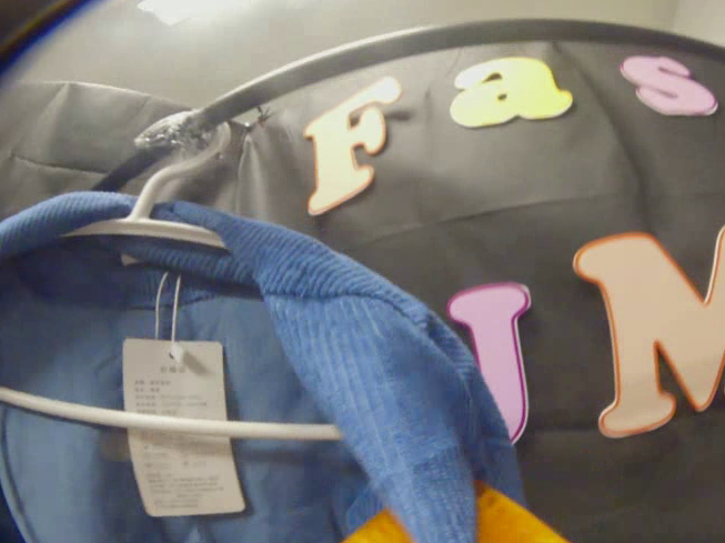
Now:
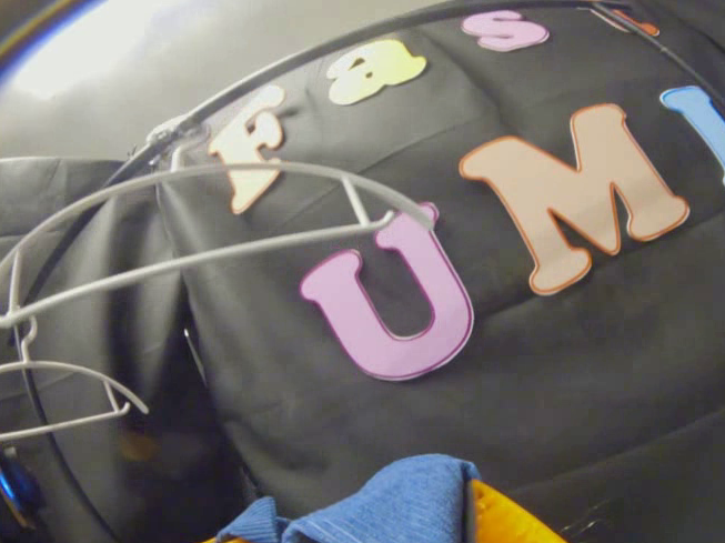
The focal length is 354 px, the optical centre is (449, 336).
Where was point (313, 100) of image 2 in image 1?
[431, 108]
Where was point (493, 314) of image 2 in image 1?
[546, 431]
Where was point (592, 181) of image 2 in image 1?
[714, 320]
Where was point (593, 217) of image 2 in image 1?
[698, 363]
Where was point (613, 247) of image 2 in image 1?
[703, 402]
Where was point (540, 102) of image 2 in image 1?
[689, 194]
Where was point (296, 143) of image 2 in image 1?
[398, 156]
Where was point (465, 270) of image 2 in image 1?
[536, 377]
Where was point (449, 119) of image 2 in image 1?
[579, 185]
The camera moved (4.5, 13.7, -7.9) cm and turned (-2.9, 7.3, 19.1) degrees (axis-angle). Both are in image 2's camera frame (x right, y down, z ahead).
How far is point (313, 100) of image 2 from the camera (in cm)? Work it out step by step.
Same point in image 1: (431, 108)
Lens distortion: too large to triangulate
Estimated depth ≈ 64.5 cm
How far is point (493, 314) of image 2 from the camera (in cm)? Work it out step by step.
Same point in image 1: (546, 431)
Lens distortion: too large to triangulate
Estimated depth ≈ 60.3 cm
